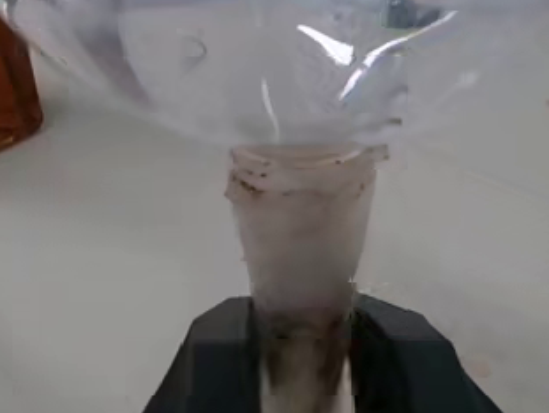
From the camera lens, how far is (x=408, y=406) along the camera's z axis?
0.068m

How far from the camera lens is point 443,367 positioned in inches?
2.90

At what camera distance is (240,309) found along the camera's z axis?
0.087m

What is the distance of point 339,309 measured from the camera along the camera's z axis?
8.5 centimetres

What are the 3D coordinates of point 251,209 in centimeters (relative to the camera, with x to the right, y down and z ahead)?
(-0.3, 0.0, 7.6)

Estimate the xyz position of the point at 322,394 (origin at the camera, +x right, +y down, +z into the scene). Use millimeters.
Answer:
(6, 26, 93)

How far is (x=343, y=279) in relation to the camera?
0.270 feet

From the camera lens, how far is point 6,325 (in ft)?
0.546

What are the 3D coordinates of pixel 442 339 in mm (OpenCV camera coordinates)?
(19, 15, 79)

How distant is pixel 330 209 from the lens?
7.6 centimetres

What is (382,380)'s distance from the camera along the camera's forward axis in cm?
7.6

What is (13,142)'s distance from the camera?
24.5cm
